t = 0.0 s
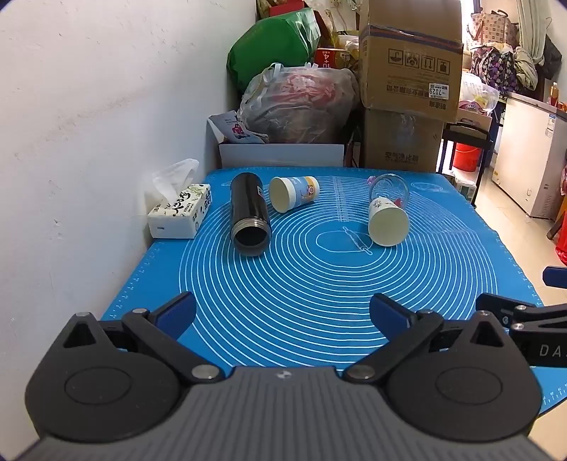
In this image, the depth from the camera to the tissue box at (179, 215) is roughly 42 cm.
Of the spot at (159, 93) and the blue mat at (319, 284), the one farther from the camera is the spot at (159, 93).
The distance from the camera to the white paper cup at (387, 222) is 39 cm.
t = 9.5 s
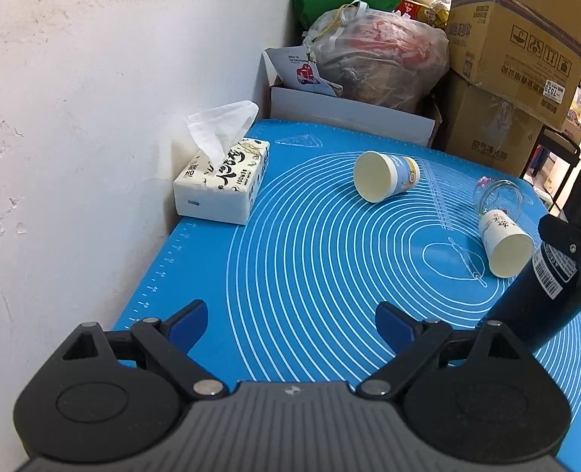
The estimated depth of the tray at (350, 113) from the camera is 54 cm.
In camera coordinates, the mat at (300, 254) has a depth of 30 cm.
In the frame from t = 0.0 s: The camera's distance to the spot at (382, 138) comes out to 69 cm.
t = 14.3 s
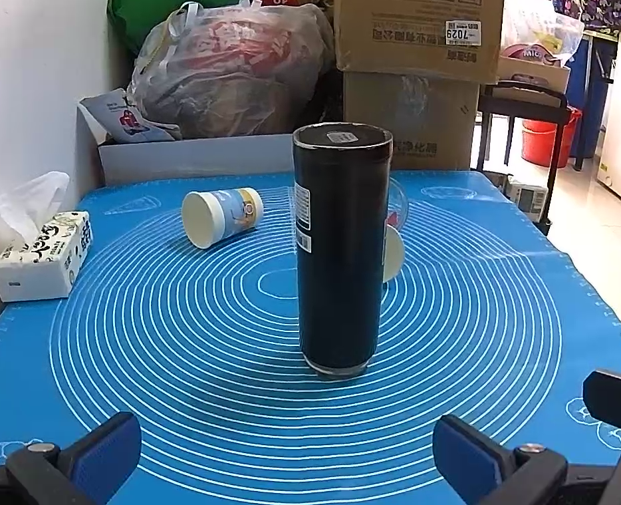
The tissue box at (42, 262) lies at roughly 47 cm from the camera.
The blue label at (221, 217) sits 56 cm from the camera.
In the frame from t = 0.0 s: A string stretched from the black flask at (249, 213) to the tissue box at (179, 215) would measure 12 cm.
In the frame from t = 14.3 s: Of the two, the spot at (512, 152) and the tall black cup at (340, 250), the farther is the spot at (512, 152).
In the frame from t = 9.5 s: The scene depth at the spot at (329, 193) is 38 cm.
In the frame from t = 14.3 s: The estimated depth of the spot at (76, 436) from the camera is 33 cm.
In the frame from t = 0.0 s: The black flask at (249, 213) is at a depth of 39 cm.
